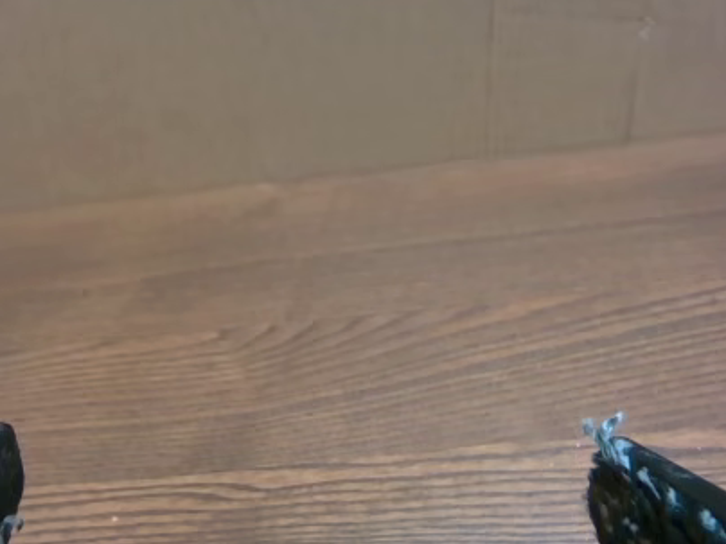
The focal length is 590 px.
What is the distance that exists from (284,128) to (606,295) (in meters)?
0.34

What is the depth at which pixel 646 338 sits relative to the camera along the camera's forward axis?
1.203 feet

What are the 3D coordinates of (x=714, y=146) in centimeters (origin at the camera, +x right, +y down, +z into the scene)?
(34.4, -12.4, 59.6)

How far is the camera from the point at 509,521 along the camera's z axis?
0.27 metres

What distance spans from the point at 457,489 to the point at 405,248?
8.98 inches

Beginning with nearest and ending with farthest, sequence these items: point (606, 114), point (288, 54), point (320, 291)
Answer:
point (320, 291), point (288, 54), point (606, 114)

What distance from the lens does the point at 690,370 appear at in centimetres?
34.1

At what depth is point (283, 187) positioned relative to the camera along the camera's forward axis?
0.60 metres

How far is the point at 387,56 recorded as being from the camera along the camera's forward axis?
0.56 m

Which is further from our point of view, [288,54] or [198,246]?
[288,54]

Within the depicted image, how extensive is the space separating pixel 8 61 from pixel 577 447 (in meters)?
0.58

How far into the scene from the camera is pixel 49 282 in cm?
47.7

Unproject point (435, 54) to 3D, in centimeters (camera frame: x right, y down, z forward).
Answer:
(6.9, -21.1, 56.5)

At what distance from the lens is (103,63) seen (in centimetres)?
54.1

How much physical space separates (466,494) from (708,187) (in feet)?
1.28

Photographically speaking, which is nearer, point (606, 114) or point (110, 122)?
point (110, 122)

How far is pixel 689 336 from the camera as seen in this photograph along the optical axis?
0.36 metres

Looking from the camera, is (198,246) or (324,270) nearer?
(324,270)

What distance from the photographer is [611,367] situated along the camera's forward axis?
0.35m

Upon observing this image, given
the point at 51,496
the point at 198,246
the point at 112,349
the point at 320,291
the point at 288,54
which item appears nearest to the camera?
the point at 51,496

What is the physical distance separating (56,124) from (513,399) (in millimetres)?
510

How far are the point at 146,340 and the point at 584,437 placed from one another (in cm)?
28.1

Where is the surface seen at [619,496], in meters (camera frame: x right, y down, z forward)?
(0.039, 0.034, 0.092)
